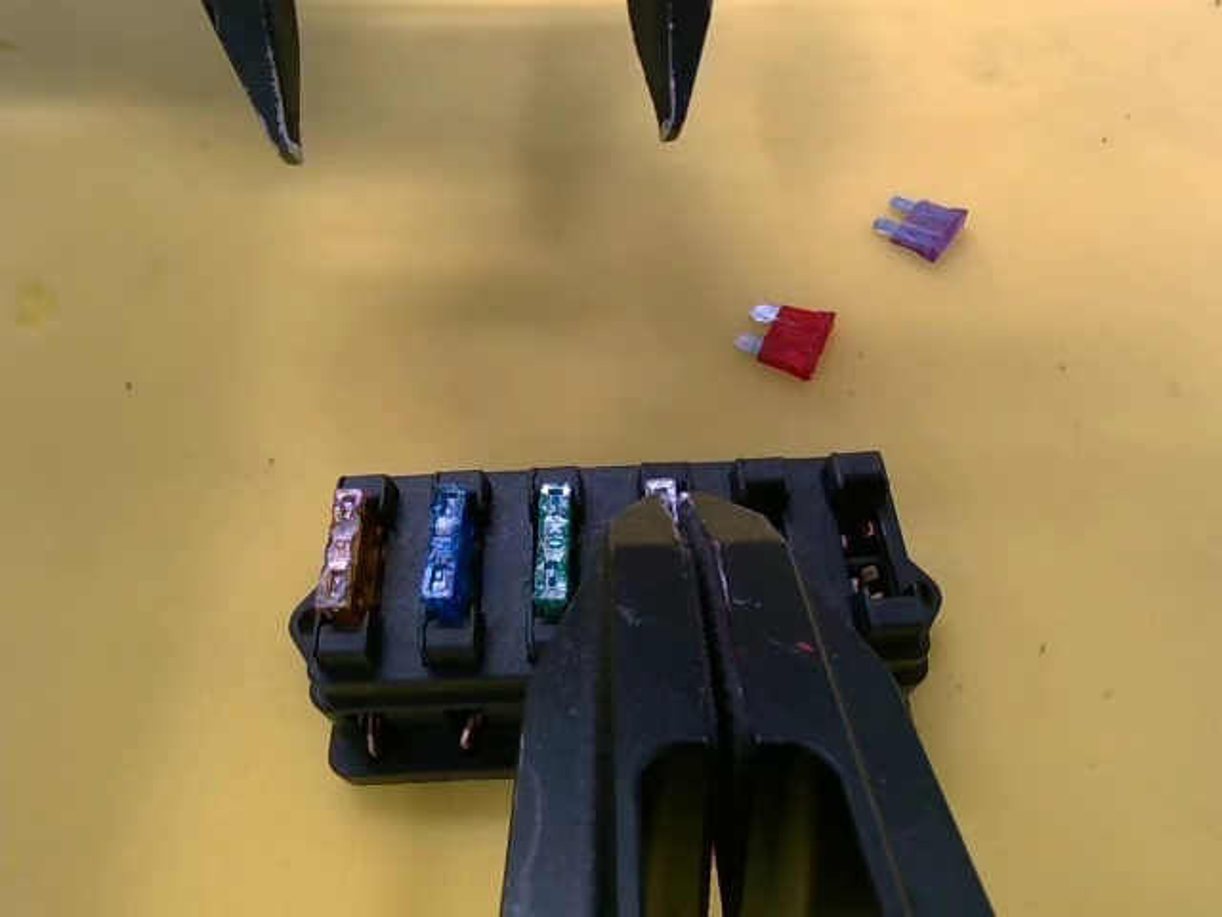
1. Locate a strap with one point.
I can't answer that: there isn't a strap in the photo.
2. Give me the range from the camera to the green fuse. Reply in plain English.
11.1 centimeters or so.
